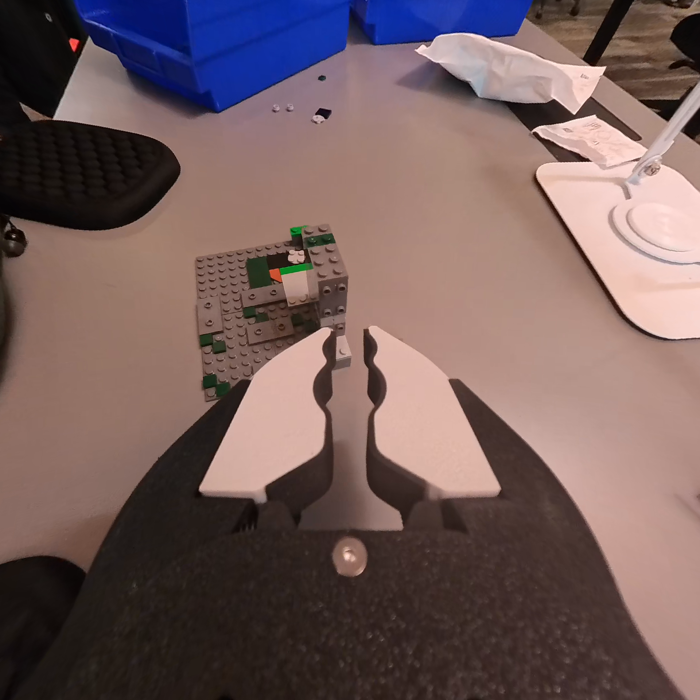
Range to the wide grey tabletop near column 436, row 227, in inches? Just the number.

11

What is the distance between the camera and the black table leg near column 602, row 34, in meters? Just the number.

1.65

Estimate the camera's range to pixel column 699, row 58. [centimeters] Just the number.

131

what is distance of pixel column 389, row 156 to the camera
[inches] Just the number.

13

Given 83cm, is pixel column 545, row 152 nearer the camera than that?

Yep.

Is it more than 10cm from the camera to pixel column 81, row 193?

Yep.

